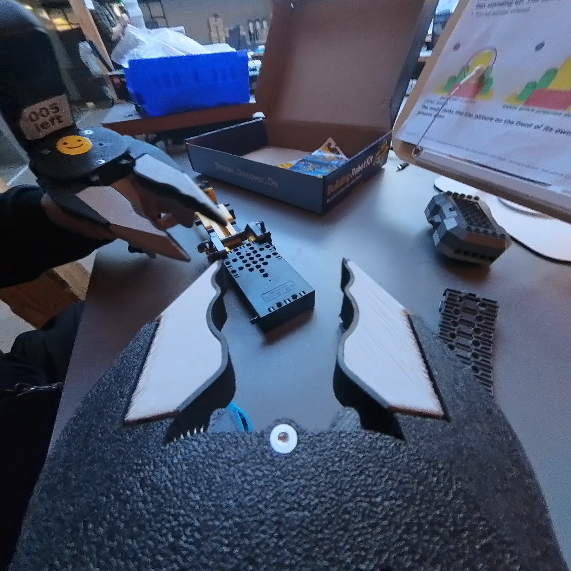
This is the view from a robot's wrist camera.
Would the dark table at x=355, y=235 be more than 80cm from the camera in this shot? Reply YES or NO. NO
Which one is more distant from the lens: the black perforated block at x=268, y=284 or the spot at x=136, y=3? spot at x=136, y=3
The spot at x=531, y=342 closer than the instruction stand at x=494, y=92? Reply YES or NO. YES
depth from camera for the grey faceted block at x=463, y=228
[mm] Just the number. 237
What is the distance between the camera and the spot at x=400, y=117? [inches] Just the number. 13.5
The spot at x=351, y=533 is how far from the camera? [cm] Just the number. 4.0
